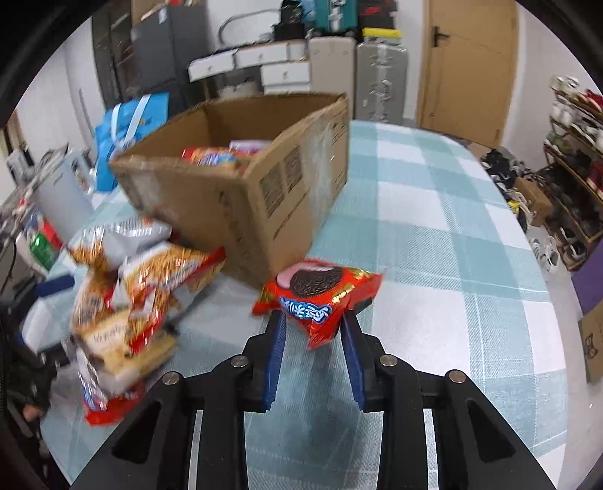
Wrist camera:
### What's the straight distance from the spot at pixel x=305, y=393 over to the cardboard box at x=241, y=196? [m] Leave out the unit.
0.127

### What's the straight distance from the spot at pixel x=295, y=328 over to the spot at pixel x=399, y=155? [m] Leave out the unit.
0.342

### What's the straight distance from the spot at pixel x=493, y=316 over to the spot at pixel x=254, y=395? [m] Leave out the unit.
0.206

### What's the straight distance from the spot at pixel x=488, y=278 over to the spot at pixel x=214, y=256? [m] Leave out the unit.
0.250

### Is the spot at pixel x=399, y=155 in excess of 0.1 m from the lens? Yes or no?
yes

### Please tell me whether the spot at pixel x=493, y=316 or the cardboard box at x=241, y=196 is farther from the camera.
spot at pixel x=493, y=316

